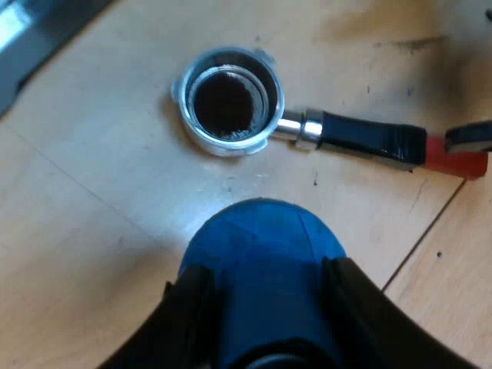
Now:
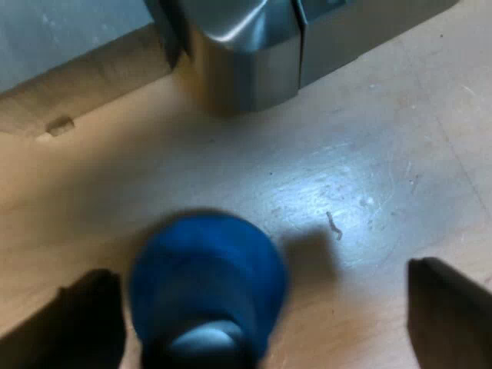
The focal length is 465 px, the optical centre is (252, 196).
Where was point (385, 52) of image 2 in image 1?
[5, 139]
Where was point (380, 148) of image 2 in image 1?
[24, 194]
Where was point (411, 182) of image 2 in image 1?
[52, 206]
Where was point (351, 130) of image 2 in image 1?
[0, 190]
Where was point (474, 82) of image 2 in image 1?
[69, 137]
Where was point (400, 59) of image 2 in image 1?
[16, 140]
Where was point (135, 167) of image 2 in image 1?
out of view
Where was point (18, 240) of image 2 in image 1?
out of view
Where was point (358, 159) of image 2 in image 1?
[12, 205]
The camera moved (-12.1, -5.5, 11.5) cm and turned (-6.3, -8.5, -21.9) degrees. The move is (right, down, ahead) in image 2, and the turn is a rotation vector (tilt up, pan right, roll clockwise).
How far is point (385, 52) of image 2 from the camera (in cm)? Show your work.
Same point in image 1: (5, 139)
Lens distortion: small
Corrected for the turn = (5, 139) rotated by (6.3, 8.5, 21.9) degrees = (127, 19)
Shift in x = 127 - 385 = -258 px
Pixels from centre = 127 - 252 = -125 px
Depth = (focal length * move right - pixels from centre * move ahead) / shift = (465 * (-12.1) - (-125) * 11.5) / (-258) = (-5626.5 - (-1437.5)) / (-258) = -4189 / (-258) = 16.2 cm
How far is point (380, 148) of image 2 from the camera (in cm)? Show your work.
Same point in image 1: (24, 194)
Lens distortion: small
Corrected for the turn = (24, 194) rotated by (6.3, 8.5, 21.9) degrees = (126, 76)
Shift in x = 126 - 380 = -254 px
Pixels from centre = 126 - 252 = -126 px
Depth = (focal length * move right - pixels from centre * move ahead) / shift = (465 * (-12.1) - (-126) * 11.5) / (-254) = (-5626.5 - (-1449)) / (-254) = -4177.5 / (-254) = 16.4 cm
